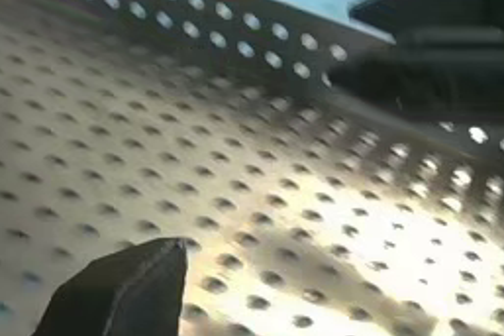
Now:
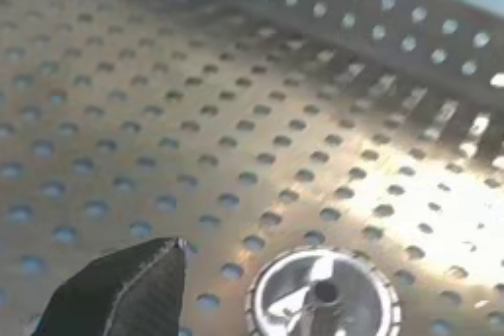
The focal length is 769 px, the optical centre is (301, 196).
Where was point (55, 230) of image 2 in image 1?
out of view
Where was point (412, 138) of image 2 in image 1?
[333, 168]
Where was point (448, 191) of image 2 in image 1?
[365, 216]
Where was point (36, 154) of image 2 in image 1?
out of view
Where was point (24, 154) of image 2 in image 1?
out of view
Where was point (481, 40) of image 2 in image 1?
hidden
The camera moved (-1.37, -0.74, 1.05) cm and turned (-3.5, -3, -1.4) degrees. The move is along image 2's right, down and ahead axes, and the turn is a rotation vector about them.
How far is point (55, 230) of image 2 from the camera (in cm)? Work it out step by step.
In image 1: out of view, so can't triangulate
Depth by eye ≈ 20.8 cm
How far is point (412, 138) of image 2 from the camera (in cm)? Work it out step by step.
In image 1: (333, 168)
Lens distortion: small
Without the rotation = (333, 168) rotated by (3.5, 3, 1.4) degrees = (375, 122)
Parallax in x = 375 - 412 = -37 px
Pixels from centre = 375 - 301 = 74 px
Depth = (focal length · move right - pixels from centre · move ahead) / parallax = (769 · (-1.37) - 74 · 1.05) / (-37) = (-1053.53 - 77.7) / (-37) = -1131.23 / (-37) = 30.6 cm
